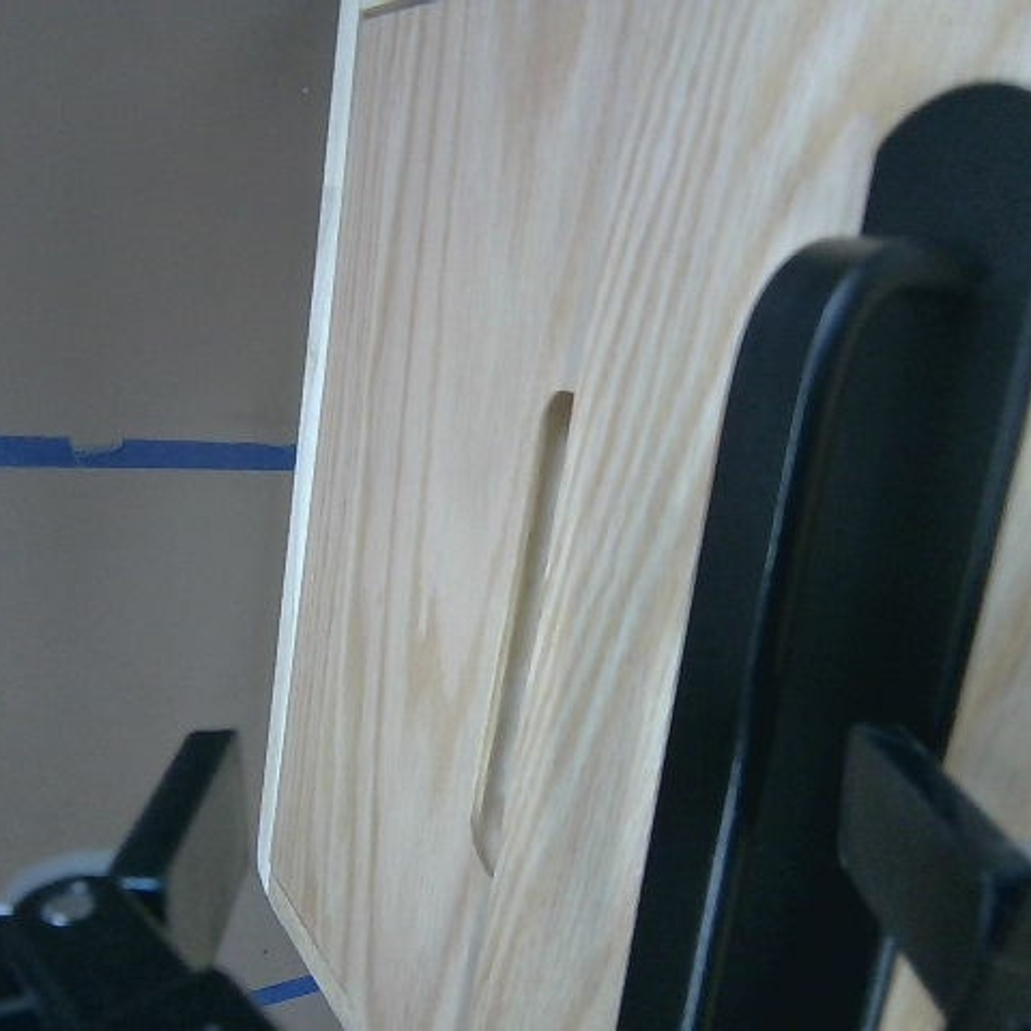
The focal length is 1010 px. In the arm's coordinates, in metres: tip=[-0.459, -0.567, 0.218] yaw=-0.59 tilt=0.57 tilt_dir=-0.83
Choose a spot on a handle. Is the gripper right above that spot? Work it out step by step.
Handle: at (819, 647)
Spot straight below the gripper: (174, 448)
Offset right in the image ≈ 0.024 m
Offset up in the image ≈ 0.026 m (measured parallel to the ground, though from here the point appears below the landing spot)
Image right, in the arm's axes = (cos(yaw), sin(yaw)) = (cos(-0.59), sin(-0.59)) = (0.831, -0.556)
Image up, in the arm's axes = (-sin(yaw), cos(yaw)) = (0.556, 0.831)
Move = offset right * image right + offset up * image up = 0.024 * (0.831, -0.556) + 0.026 * (0.556, 0.831) = (0.034, 0.008) m
Target = tip + move = (-0.459, -0.567) + (0.034, 0.008) = (-0.425, -0.559) m
Distance to move = sqrt(0.034^2 + 0.008^2) = 0.035 m
Lined up (within 0.02 m)? 0.035 >= 0.02, so no
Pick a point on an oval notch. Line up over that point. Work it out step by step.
Oval notch: at (518, 647)
Spot straight below the gripper: (174, 448)
Offset right in the image ≈ 0.039 m
Offset up in the image ≈ -0.020 m
Image right, in the arm's axes = (cos(yaw), sin(yaw)) = (cos(-0.59), sin(-0.59)) = (0.831, -0.556)
Image up, in the arm's axes = (-sin(yaw), cos(yaw)) = (0.556, 0.831)
Move = offset right * image right + offset up * image up = 0.039 * (0.831, -0.556) + (-0.020) * (0.556, 0.831) = (0.021, -0.038) m
Target = tip + move = (-0.459, -0.567) + (0.021, -0.038) = (-0.438, -0.605) m
Distance to move = sqrt(0.021^2 + (-0.038)^2) = 0.043 m
Lined up to begin with (within 0.02 m)? 0.043 >= 0.02, so no
